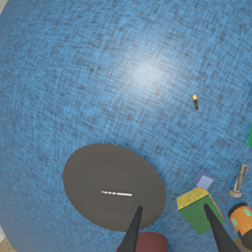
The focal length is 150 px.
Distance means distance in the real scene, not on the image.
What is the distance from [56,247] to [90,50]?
63.2cm

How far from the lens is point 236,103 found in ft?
0.62

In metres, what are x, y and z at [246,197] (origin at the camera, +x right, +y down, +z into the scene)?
(0.251, 0.153, 0.210)

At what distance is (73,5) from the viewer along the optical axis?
0.22 meters

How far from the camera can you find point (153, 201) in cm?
24.3

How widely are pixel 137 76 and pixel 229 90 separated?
5.95 inches

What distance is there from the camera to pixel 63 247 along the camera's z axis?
377mm

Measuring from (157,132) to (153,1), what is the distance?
232 mm

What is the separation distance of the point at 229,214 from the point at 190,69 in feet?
1.00

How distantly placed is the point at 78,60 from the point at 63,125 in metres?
0.12

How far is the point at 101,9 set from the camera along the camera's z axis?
0.699ft

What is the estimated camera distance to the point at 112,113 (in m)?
0.24

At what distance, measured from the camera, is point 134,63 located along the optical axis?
218mm

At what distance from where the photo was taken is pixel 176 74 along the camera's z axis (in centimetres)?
20.7

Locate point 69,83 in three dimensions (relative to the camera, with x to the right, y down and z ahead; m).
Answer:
(-0.104, -0.076, 0.249)

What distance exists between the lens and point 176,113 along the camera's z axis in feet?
0.71

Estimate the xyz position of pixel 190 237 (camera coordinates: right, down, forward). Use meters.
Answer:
(0.139, 0.267, 0.257)
